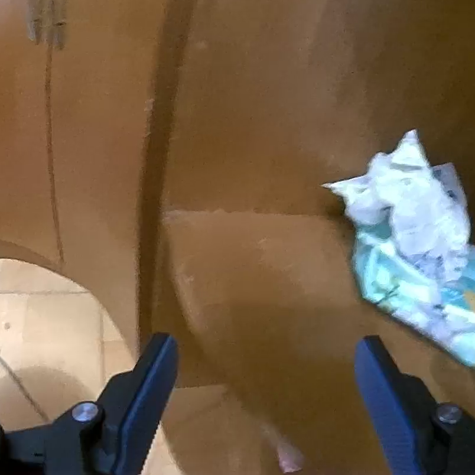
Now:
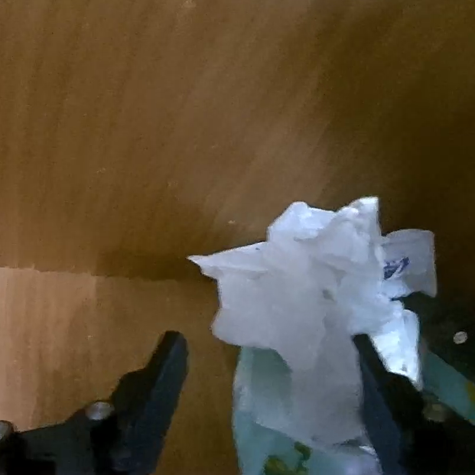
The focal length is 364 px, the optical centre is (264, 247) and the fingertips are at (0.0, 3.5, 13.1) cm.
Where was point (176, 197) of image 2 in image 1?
[304, 155]
